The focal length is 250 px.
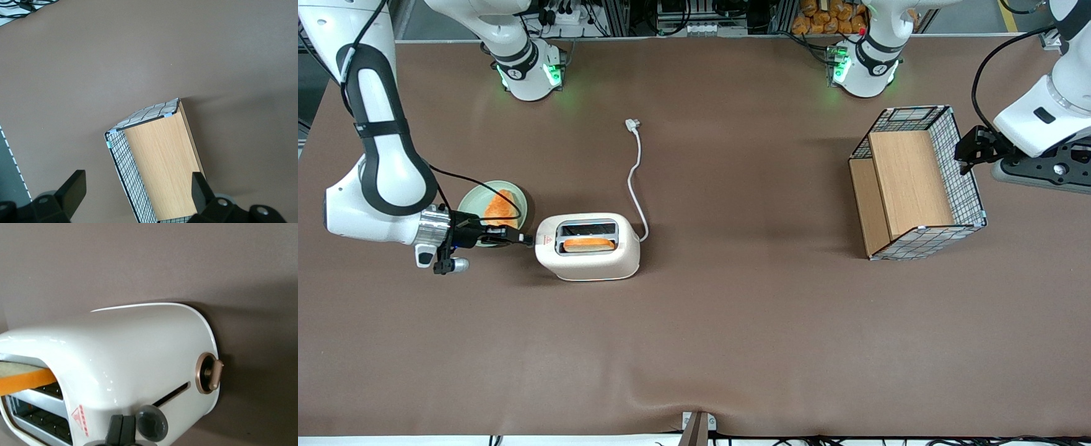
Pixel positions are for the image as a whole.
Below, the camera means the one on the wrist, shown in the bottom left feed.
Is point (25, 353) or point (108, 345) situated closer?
point (108, 345)

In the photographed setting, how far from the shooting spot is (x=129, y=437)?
122mm

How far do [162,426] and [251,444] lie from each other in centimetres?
16.9

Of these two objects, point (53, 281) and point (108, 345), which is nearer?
point (108, 345)

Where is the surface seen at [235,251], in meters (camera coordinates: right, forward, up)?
(0.082, 0.242, 0.079)

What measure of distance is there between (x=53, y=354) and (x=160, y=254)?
17.7 centimetres

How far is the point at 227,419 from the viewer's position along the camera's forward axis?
0.29 metres

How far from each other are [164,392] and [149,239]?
0.19 meters

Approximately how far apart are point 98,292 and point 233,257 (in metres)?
0.21

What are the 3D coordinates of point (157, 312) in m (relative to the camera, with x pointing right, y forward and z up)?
(0.008, 0.245, 0.021)

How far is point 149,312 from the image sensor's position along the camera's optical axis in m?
0.24

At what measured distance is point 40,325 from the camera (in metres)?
0.23

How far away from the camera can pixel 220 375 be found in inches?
9.41

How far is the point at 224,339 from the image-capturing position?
0.27 metres

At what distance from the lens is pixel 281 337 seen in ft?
0.76

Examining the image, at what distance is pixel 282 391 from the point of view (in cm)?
24.1

